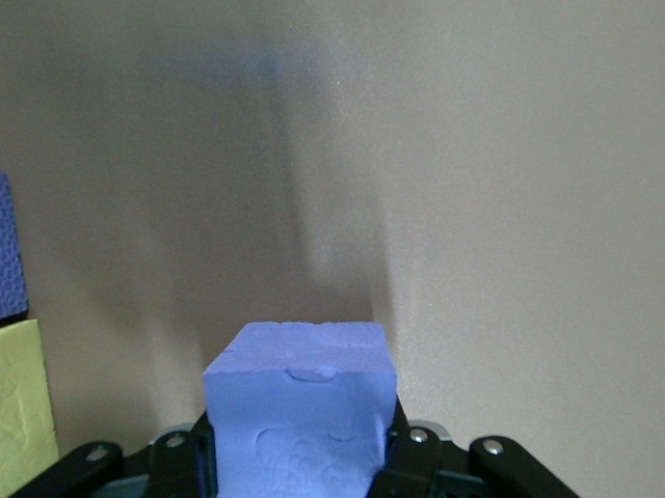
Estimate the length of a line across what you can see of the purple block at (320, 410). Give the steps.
True size ~ 5.3 cm
Opposite edges: (208, 410), (394, 410)
Size in pixels = 394 - 208 = 186 px
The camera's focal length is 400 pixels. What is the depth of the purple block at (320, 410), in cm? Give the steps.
Depth = focal length * true size / size in pixels = 400 * 5.3 / 186 = 11.4 cm
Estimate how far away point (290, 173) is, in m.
0.176
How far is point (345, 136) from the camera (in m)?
0.177
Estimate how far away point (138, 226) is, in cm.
17.1
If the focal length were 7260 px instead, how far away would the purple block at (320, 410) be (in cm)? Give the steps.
Depth = focal length * true size / size in pixels = 7260 * 5.3 / 186 = 206.9 cm
